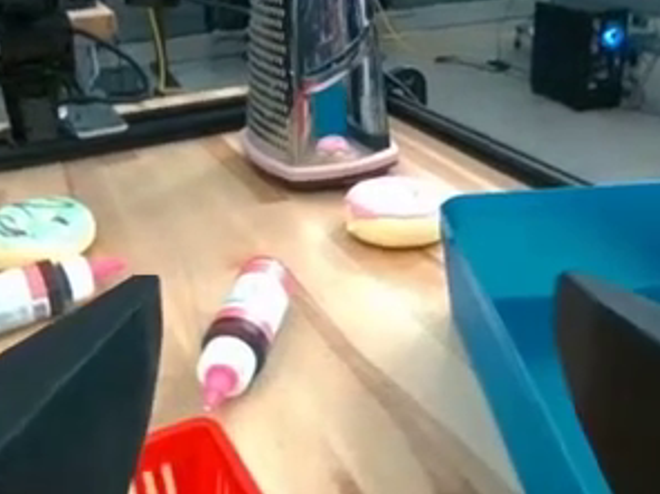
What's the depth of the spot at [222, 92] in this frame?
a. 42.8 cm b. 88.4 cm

b

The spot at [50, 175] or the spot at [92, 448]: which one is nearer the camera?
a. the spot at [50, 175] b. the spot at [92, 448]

b

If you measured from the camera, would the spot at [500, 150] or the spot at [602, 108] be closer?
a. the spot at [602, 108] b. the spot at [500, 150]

b

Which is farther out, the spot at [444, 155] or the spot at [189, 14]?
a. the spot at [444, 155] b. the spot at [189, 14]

b

